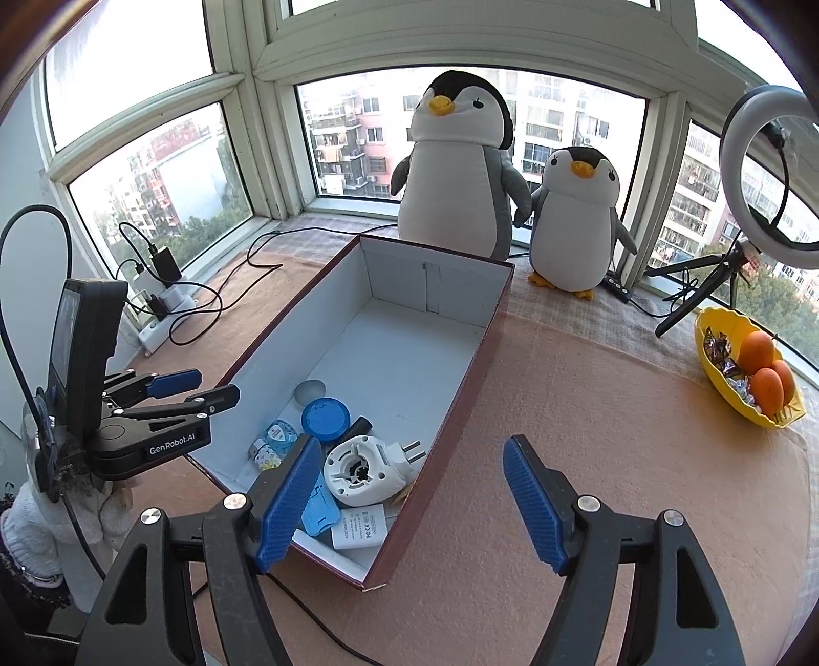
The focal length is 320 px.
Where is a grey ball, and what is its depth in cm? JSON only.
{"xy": [310, 392], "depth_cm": 33.6}
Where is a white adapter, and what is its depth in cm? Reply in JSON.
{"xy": [359, 528], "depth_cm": 22.6}
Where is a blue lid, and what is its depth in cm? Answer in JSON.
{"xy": [325, 418], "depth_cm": 30.1}
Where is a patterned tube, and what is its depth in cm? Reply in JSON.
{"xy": [266, 456], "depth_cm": 27.6}
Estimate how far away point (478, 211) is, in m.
0.39
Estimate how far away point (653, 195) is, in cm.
30.0
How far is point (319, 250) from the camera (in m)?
0.54
